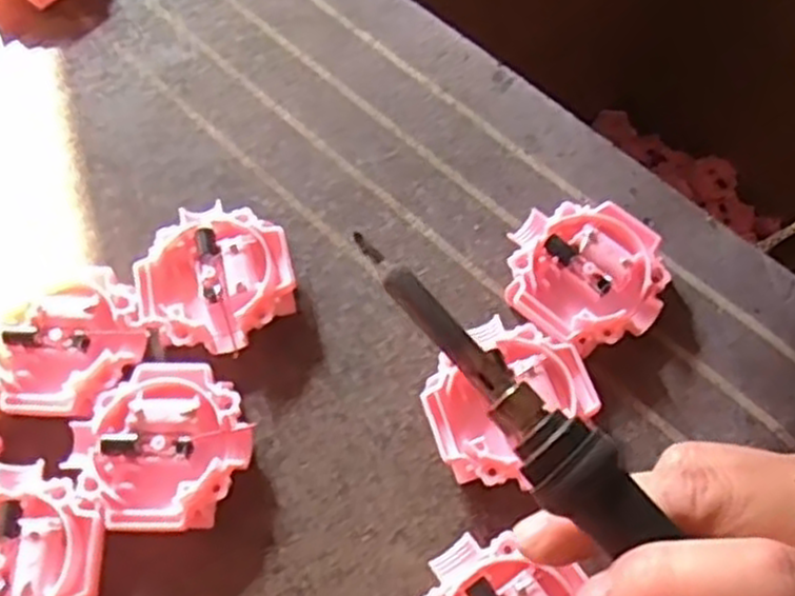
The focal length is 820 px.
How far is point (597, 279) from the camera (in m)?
0.28
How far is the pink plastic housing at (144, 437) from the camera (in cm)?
26.1
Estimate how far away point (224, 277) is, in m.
0.28
